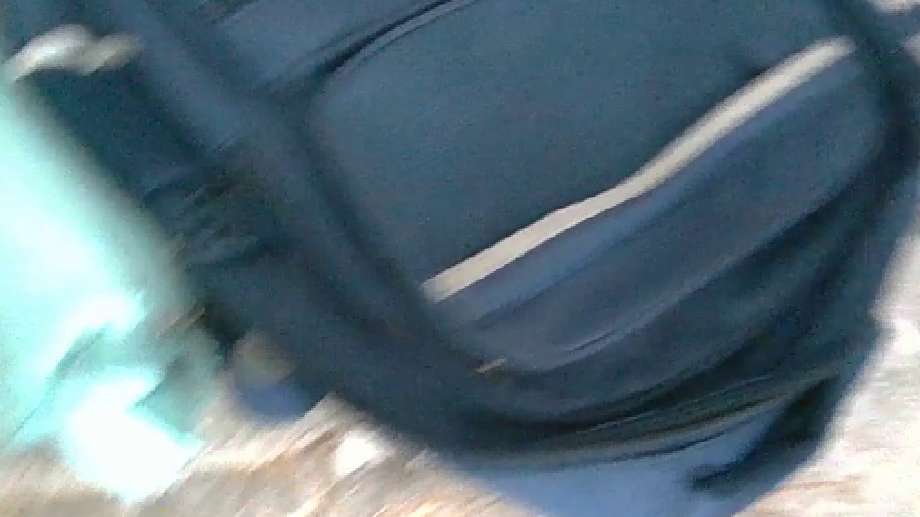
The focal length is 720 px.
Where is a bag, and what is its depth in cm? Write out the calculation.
Position in the image: (571, 212)
Edge pixels: (140, 201), (913, 201)
Apparent size = 913 − 140 = 773 px
True size ≈ 32.9 cm
Distance = focal length × true size ÷ apparent size = 720 × 32.9 ÷ 773 = 30.6 cm
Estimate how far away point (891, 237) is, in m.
0.309
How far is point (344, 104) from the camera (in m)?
0.285
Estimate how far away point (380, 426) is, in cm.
26.6
